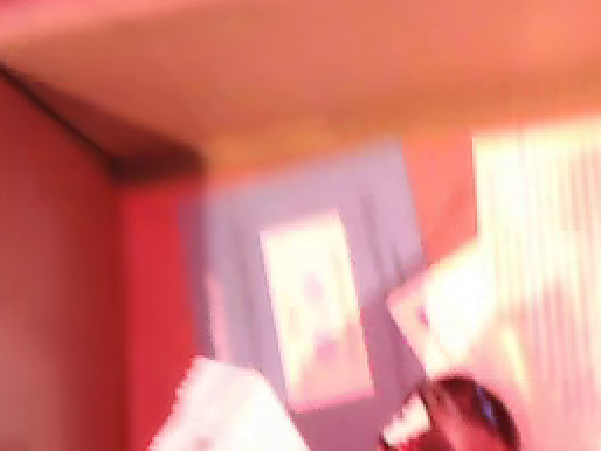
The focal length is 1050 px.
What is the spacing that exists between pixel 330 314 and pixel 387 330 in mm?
14

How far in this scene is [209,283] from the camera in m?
0.26

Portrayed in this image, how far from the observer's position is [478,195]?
0.24 meters

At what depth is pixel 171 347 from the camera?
260 mm

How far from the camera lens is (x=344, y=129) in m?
0.26

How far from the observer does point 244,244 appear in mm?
262

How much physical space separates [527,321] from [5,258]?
0.11m

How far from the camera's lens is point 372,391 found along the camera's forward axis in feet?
0.78

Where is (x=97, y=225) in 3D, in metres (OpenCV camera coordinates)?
(-0.046, 0.001, 0.260)

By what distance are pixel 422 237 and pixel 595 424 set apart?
60 mm

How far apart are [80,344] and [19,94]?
0.176ft

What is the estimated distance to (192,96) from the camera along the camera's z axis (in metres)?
0.26

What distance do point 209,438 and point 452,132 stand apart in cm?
10.3

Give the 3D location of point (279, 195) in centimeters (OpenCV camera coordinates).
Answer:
(-0.5, -0.7, 26.3)

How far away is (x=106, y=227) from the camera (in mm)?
265

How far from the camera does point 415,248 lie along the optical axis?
246 mm

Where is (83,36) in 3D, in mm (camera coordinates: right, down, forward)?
(-42, -37, 231)

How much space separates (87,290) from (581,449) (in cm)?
11.6
